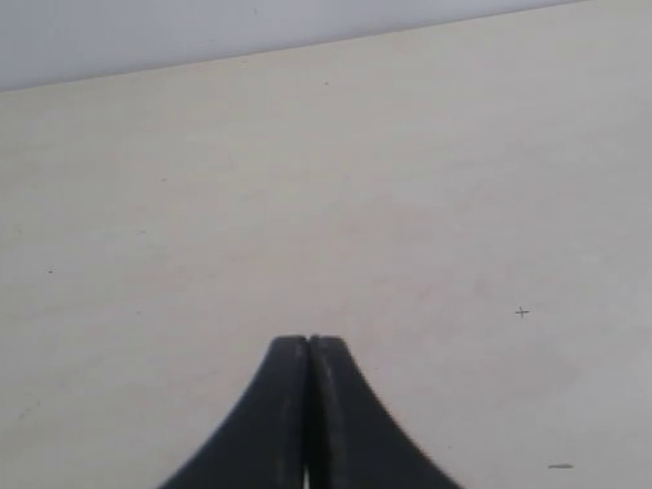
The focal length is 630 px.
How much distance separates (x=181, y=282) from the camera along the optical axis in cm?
44.5

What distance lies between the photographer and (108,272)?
1.472 ft

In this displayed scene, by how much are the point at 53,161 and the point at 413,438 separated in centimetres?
37.0

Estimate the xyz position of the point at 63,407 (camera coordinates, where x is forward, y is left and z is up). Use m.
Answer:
(0.378, 0.156, -0.097)

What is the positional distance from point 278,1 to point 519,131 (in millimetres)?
272

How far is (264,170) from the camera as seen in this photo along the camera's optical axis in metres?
0.530

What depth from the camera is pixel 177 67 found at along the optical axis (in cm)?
63.7

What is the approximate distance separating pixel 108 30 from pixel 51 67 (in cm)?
6.7

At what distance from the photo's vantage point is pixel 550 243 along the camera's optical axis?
0.482m

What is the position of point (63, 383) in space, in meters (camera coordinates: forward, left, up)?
(0.388, 0.161, -0.085)

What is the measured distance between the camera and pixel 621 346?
0.422 metres

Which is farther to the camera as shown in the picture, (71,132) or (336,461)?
(71,132)

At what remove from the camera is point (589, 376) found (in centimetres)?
40.6

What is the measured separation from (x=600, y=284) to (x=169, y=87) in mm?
421

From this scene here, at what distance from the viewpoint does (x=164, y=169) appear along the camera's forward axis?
526 mm

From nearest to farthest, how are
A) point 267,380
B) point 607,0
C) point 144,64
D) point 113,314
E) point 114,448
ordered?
point 267,380 < point 114,448 < point 113,314 < point 144,64 < point 607,0

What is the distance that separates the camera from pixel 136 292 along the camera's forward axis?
437mm

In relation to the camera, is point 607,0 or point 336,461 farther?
point 607,0

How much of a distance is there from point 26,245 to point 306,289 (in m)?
0.212

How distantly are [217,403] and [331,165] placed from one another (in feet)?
0.769

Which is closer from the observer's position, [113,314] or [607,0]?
[113,314]

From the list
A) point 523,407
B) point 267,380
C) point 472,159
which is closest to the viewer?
point 267,380

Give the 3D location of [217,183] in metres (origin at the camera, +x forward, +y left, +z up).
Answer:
(0.517, 0.090, 0.050)
